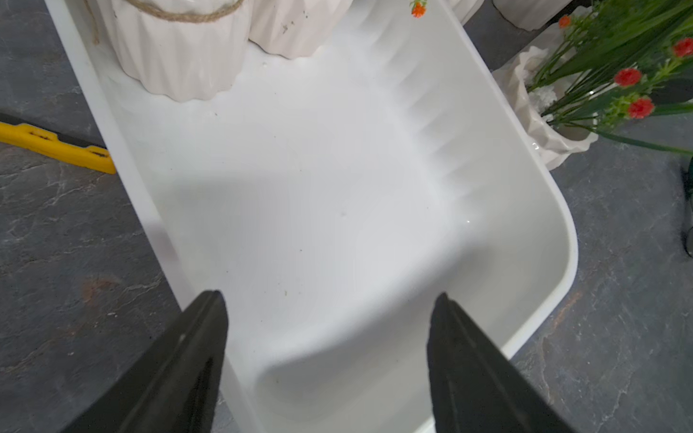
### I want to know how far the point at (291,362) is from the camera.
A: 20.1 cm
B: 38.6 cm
A

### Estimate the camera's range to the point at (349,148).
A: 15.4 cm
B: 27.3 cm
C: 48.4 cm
B

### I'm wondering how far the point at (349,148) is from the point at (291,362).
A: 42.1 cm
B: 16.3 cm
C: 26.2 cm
B

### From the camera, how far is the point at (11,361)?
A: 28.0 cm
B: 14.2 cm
B

